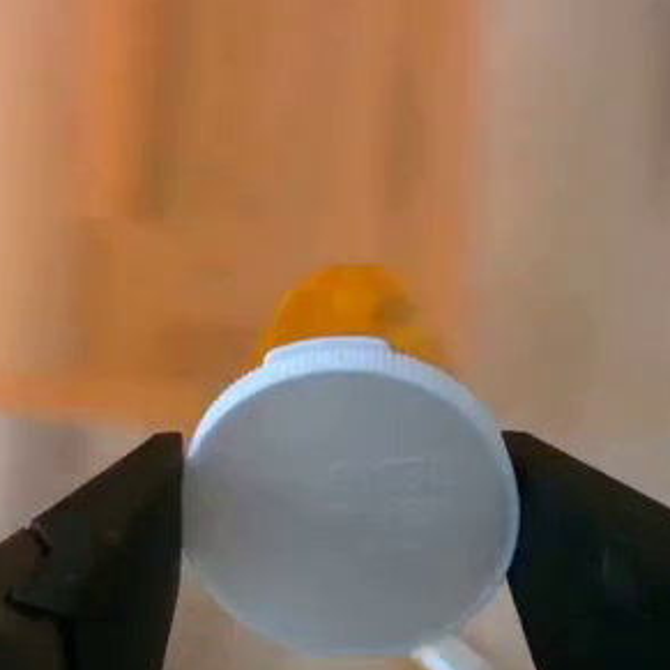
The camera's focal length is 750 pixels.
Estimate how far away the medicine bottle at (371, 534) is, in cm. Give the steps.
Actual span ≈ 4.2 cm
Endpoints: (254, 366), (442, 636)
Apparent span = √((442 − 254)² + (636 − 366)²) = 329 px
Distance from the camera = focal length × actual span ÷ apparent span = 750 × 4.2 ÷ 329 = 9.6 cm
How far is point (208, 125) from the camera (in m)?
0.32
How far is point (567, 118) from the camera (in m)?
0.28
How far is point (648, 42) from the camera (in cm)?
27.4
